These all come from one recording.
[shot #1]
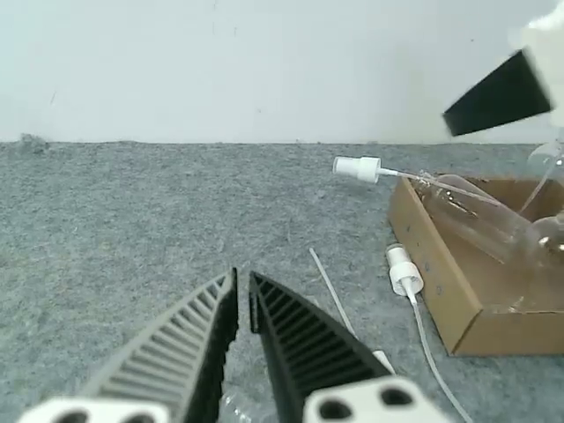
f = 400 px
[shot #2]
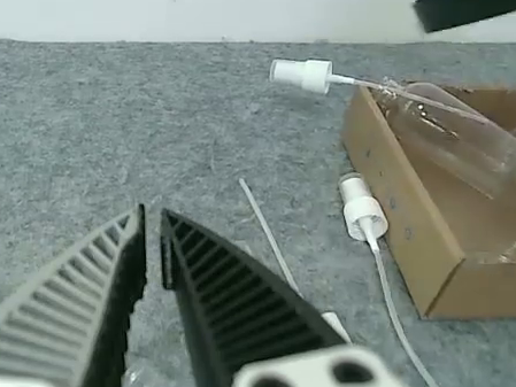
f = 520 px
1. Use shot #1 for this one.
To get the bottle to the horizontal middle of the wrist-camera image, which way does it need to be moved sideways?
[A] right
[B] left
[B] left
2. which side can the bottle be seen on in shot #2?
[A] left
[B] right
[B] right
